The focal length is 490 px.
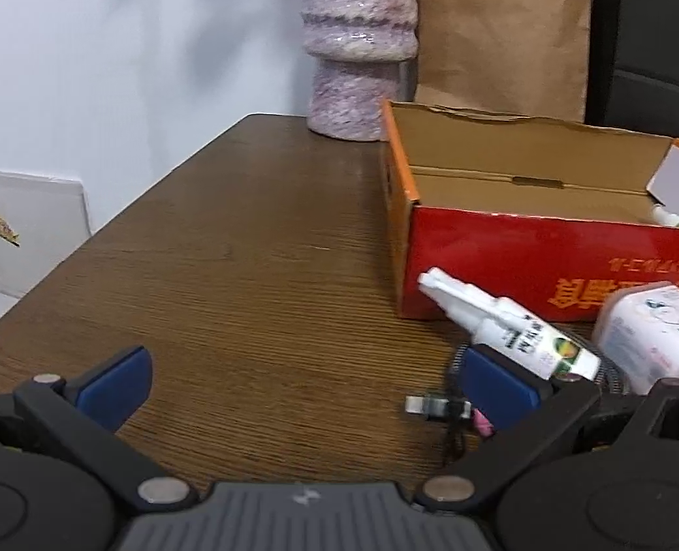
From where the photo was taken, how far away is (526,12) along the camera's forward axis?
45.6 cm

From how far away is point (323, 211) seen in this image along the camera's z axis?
381mm

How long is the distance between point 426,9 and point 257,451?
0.502 metres

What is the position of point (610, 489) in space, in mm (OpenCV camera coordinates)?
(39, 32, 58)

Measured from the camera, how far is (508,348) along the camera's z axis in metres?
0.213

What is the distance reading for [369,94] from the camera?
19.85 inches

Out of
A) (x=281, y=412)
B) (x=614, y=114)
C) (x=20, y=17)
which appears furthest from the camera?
(x=20, y=17)

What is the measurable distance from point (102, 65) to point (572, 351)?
0.748 m

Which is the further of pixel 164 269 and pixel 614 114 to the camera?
pixel 614 114

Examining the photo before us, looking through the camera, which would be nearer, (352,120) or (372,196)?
(372,196)

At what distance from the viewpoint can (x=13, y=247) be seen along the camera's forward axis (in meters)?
0.890

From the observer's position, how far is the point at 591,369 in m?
0.199

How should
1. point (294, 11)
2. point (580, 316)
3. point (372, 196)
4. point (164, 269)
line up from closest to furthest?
point (580, 316) < point (164, 269) < point (372, 196) < point (294, 11)

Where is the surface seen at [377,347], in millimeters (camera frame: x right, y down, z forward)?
(20, 37, 251)

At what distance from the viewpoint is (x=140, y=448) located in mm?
184

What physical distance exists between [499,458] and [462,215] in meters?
0.175

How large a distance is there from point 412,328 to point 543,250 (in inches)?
3.25

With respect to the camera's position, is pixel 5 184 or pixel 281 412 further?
pixel 5 184

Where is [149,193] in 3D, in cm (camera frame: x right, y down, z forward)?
(-16.3, -6.9, 39.3)

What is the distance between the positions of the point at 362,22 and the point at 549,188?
251mm

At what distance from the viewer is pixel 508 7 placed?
1.507ft

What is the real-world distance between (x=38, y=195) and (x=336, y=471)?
0.873 metres

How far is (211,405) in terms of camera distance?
0.210 m
